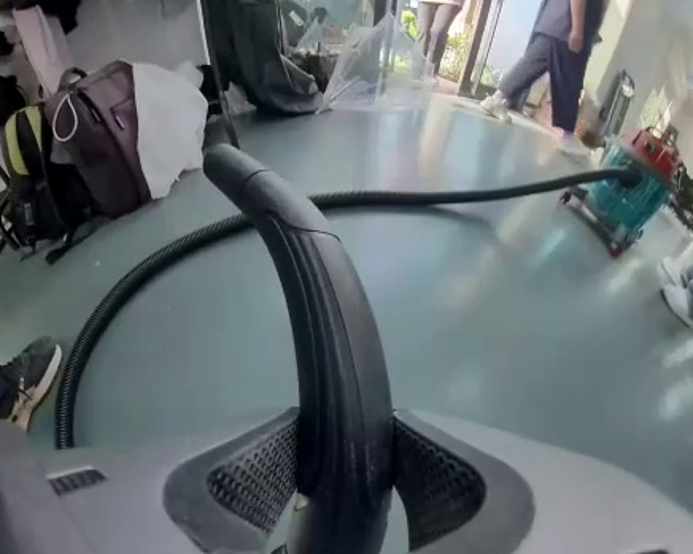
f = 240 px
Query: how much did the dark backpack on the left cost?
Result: i can't tell its price from a photo.
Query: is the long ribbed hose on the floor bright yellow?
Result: no, it's black
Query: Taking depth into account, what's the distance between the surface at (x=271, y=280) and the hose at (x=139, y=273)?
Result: 275 mm
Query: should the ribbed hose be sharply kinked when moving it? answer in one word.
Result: no
